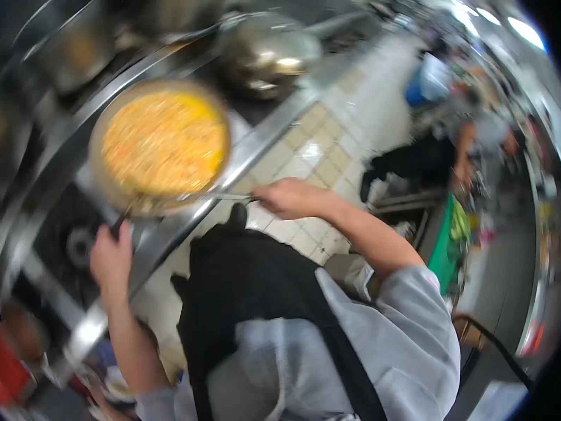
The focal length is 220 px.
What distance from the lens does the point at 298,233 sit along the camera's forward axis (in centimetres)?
158.4

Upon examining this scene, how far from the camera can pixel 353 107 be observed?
186.7 cm

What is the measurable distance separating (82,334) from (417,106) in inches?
130.70

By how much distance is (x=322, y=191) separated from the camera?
37.1 cm

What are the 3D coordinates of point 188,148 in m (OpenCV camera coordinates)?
(-0.225, -0.156, 0.486)

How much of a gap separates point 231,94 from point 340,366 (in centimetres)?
72.1

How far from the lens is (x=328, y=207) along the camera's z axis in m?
0.37

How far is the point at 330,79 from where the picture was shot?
5.793 feet

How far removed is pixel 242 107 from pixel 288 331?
63.7cm

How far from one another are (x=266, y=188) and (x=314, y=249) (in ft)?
4.14

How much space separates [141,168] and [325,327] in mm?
502

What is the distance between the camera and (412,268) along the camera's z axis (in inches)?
11.84

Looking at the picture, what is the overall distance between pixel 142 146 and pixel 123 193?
12.8cm

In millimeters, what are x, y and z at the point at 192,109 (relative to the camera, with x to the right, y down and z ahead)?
(-226, -269, 491)

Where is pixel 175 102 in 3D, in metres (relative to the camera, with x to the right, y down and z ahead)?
(-0.275, -0.292, 0.474)

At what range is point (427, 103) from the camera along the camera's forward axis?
2.08m

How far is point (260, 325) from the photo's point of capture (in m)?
0.22

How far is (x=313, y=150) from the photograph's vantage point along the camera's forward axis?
1.69 meters
